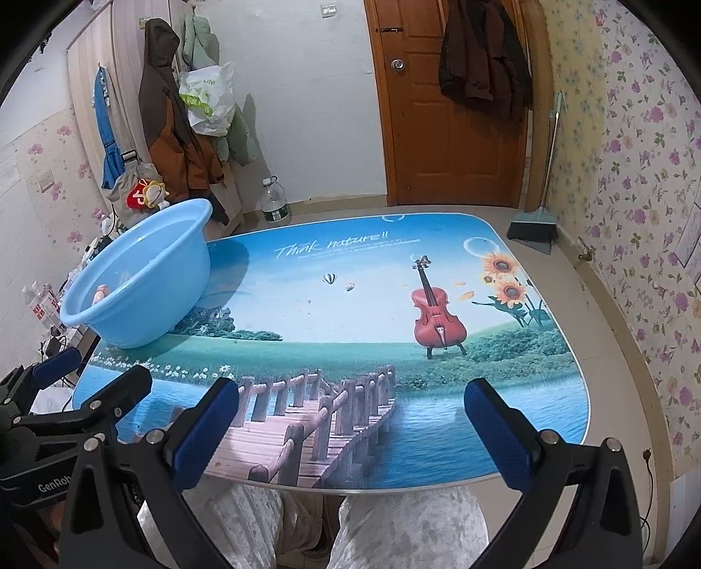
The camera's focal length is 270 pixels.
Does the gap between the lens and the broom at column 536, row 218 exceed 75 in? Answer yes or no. No.
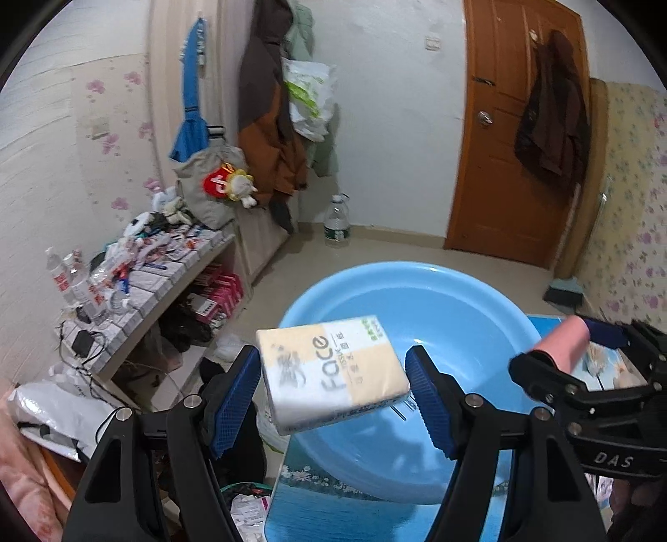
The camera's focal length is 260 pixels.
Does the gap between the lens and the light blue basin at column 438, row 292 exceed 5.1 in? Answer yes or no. Yes.
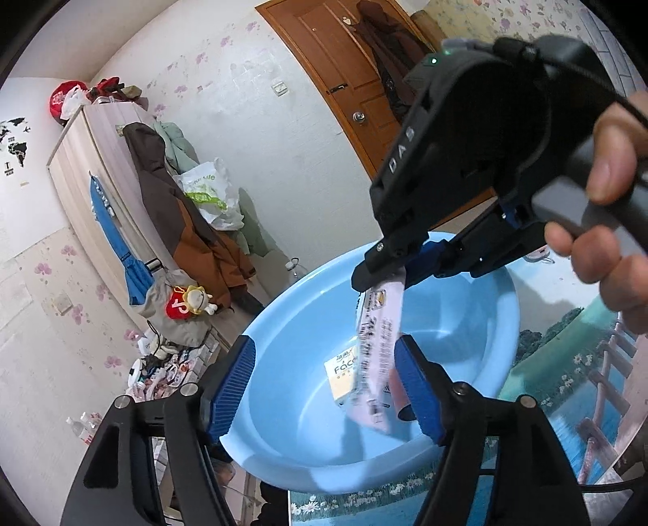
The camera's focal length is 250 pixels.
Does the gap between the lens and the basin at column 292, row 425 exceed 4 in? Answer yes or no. Yes.
